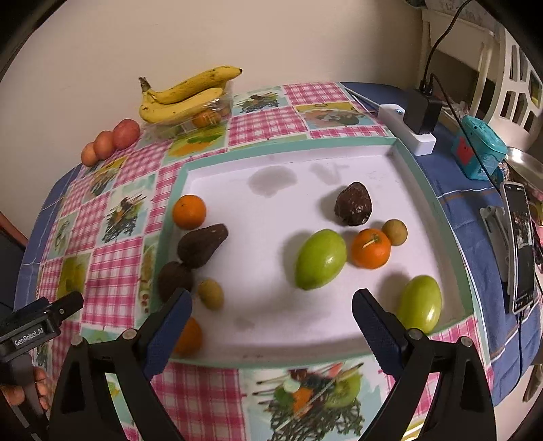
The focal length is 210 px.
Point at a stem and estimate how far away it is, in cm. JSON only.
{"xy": [374, 240], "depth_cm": 15.5}
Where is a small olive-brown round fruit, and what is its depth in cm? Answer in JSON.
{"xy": [211, 293], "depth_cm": 17.0}
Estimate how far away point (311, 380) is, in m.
0.138
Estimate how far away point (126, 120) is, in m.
0.369
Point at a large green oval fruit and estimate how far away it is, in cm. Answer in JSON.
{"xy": [321, 260], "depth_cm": 15.4}
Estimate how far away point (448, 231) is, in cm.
15.3
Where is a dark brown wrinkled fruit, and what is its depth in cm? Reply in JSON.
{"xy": [353, 204], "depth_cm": 17.7}
